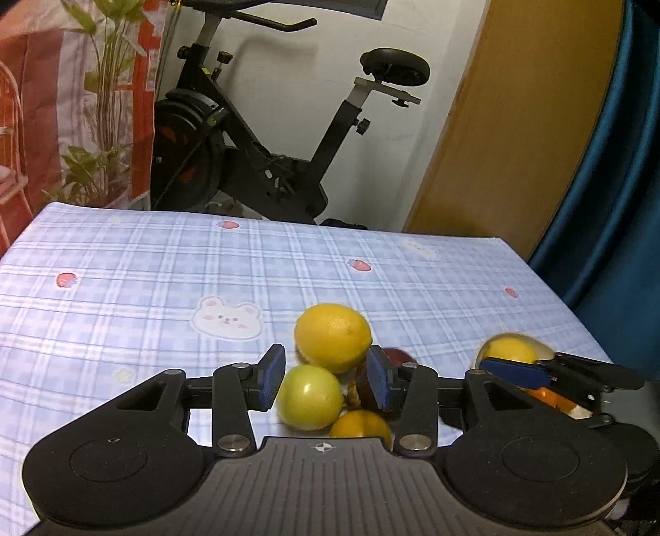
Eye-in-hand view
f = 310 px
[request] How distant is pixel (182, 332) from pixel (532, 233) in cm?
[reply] 72.0
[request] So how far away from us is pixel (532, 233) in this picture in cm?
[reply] 59.7
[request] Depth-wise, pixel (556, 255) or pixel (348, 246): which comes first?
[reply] pixel (348, 246)
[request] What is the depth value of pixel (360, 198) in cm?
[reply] 129.1
